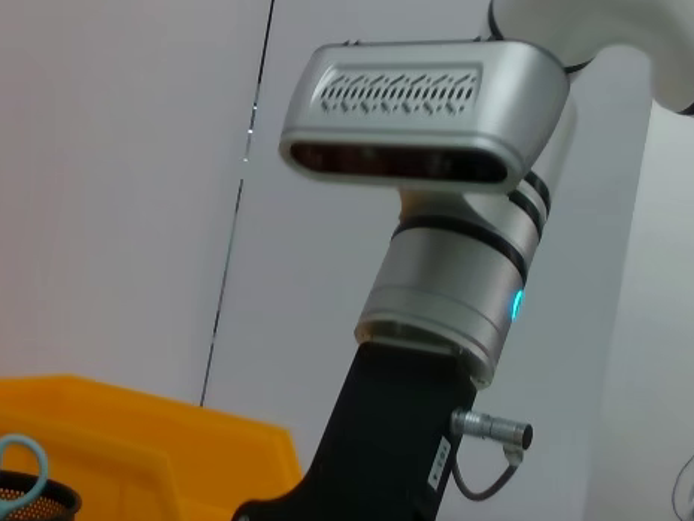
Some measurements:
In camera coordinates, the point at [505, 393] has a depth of 35.0 in.
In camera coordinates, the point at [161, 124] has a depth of 32.0 in.
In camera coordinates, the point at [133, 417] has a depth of 24.6 in.
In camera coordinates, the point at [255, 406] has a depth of 37.5 in.
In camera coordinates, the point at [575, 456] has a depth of 34.2 in.
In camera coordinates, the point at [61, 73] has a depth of 26.7 in.
